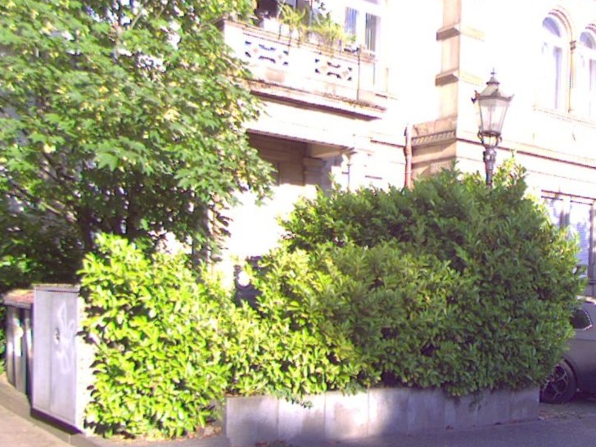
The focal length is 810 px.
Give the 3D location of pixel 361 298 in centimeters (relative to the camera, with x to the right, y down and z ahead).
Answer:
(61, 68, 766)

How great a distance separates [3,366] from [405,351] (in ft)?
17.1

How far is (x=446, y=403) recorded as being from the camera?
8367mm

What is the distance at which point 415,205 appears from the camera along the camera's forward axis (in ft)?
30.1

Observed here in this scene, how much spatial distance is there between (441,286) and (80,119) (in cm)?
367

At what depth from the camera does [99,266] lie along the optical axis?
6776 mm

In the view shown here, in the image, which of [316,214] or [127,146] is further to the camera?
[316,214]

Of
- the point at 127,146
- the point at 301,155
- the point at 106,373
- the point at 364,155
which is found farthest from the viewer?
the point at 301,155

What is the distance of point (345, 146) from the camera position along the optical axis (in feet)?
49.3

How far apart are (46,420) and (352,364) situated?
294 cm

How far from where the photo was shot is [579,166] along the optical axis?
729 inches

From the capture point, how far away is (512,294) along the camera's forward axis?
8.56 metres

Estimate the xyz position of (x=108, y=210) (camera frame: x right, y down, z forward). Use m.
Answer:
(-1.88, -0.10, 8.65)

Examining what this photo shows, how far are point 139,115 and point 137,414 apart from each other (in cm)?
228

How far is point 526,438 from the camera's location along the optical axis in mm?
7695

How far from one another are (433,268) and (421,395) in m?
1.31

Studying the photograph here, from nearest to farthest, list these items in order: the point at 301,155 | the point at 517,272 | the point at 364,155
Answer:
the point at 517,272, the point at 364,155, the point at 301,155

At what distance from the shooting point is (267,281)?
7.47 metres

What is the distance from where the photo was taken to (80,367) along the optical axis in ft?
23.1

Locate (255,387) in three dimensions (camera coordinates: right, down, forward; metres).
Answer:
(-0.36, 1.41, 7.31)

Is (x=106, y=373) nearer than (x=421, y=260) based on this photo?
Yes

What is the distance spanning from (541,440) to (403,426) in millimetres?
1391

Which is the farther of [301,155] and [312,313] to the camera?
[301,155]
